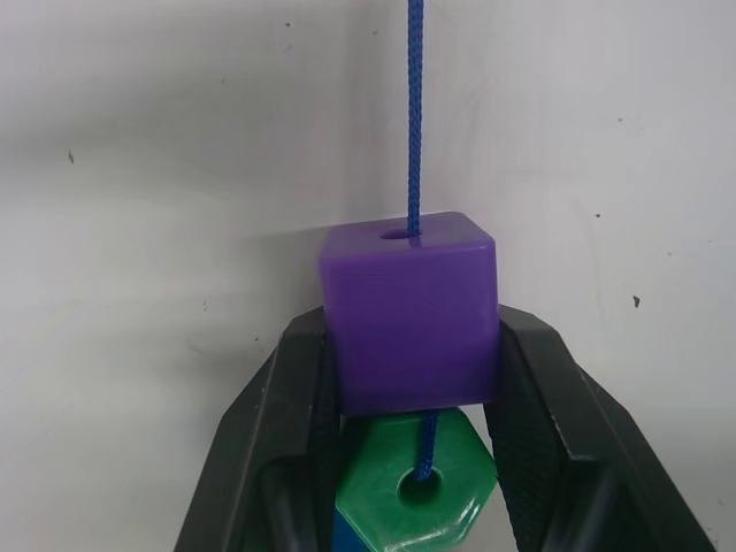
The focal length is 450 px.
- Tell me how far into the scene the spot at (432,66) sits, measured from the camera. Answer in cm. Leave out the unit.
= 8.7
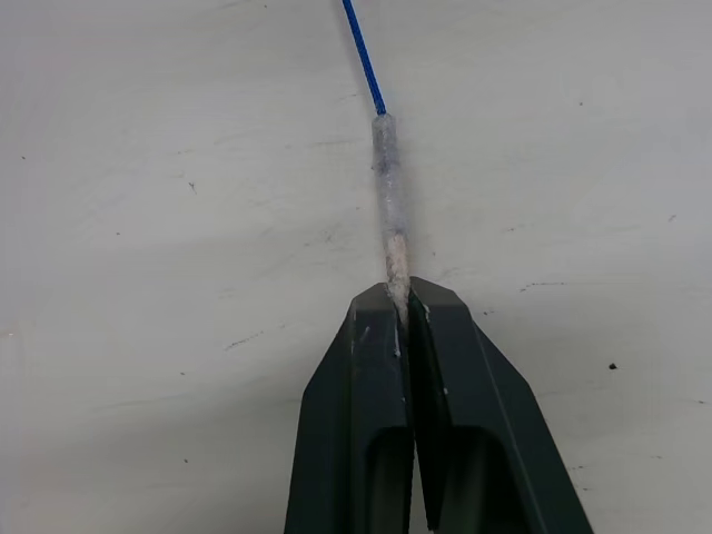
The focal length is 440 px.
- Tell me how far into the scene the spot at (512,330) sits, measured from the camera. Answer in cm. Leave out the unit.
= 10.0
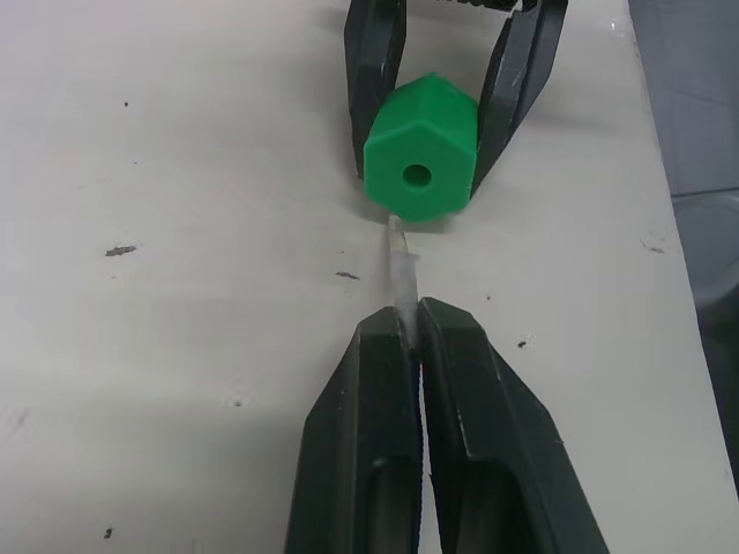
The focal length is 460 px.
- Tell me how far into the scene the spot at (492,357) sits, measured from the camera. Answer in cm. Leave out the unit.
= 7.2
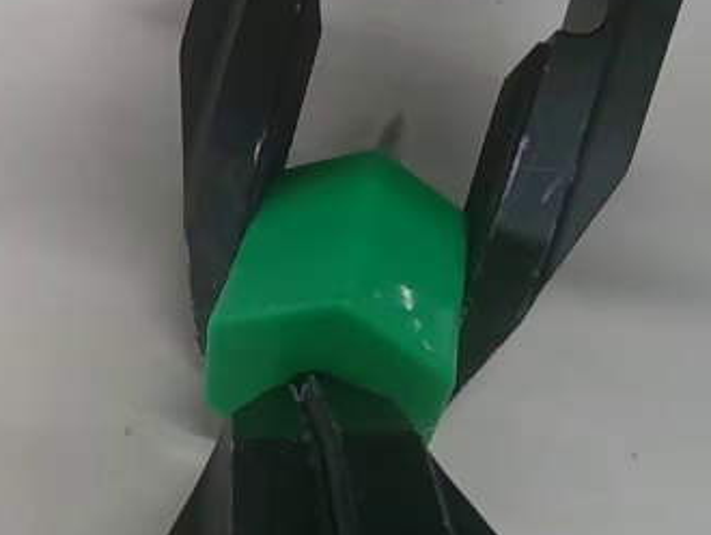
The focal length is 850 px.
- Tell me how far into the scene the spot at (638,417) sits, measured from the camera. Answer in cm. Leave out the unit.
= 13.0
